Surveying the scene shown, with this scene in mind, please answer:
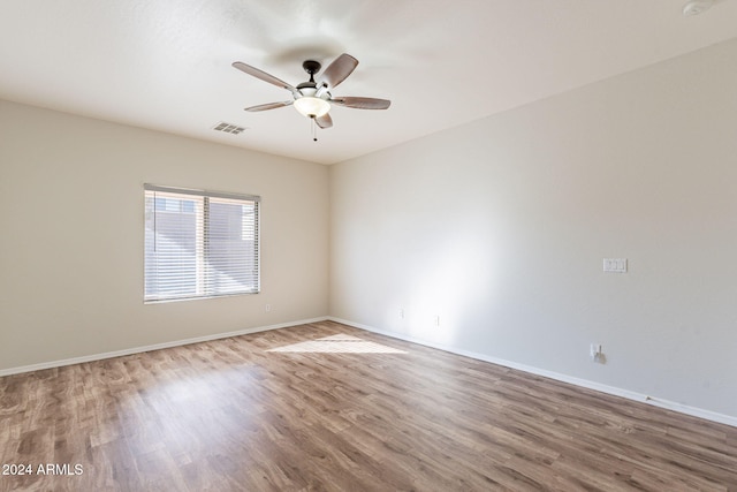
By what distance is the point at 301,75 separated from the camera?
3037mm

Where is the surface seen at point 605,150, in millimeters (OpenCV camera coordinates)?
(2114, -854, 3068)

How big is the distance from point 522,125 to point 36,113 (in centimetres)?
513

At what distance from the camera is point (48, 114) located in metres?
3.70

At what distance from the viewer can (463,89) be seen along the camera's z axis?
3.25 m

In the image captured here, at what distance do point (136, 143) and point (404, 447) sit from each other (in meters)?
4.49

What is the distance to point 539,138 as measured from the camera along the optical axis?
350 centimetres

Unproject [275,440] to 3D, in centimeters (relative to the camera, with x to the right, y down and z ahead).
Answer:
(-62, 130, 230)

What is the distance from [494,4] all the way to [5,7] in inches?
119

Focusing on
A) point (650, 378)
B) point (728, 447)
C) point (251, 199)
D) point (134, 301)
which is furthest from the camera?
point (251, 199)

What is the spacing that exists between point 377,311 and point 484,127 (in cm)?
299

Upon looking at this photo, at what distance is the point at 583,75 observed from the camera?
299cm

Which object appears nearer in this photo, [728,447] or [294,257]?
[728,447]

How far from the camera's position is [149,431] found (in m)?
2.41

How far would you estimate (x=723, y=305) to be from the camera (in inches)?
99.7

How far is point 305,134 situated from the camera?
4.50 meters

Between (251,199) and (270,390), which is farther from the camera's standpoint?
(251,199)

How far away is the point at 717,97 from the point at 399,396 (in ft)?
11.1

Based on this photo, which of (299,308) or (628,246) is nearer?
(628,246)

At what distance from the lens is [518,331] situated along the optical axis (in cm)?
365

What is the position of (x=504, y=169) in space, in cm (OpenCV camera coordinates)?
(150, -84, 378)

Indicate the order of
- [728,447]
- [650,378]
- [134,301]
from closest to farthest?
[728,447] → [650,378] → [134,301]

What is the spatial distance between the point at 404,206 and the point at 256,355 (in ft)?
9.00
